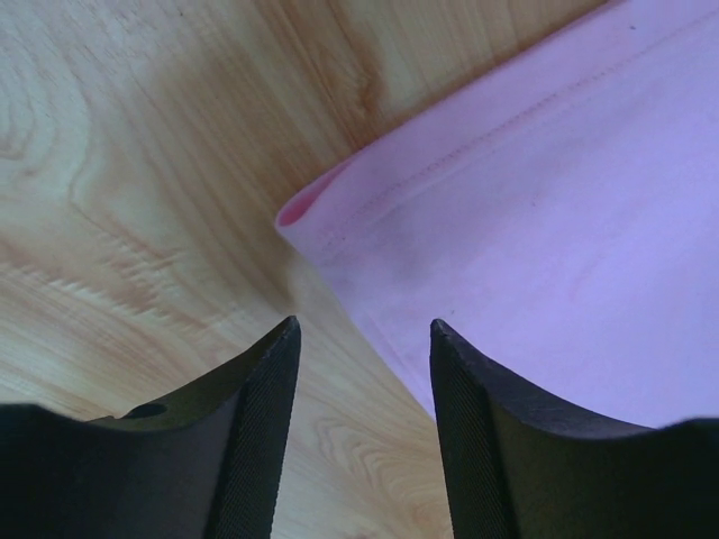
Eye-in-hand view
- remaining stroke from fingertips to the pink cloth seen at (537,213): 3.6 centimeters
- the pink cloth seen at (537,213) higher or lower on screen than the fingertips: higher
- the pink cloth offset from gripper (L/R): right by 6.2 centimeters
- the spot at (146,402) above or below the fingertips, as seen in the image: below
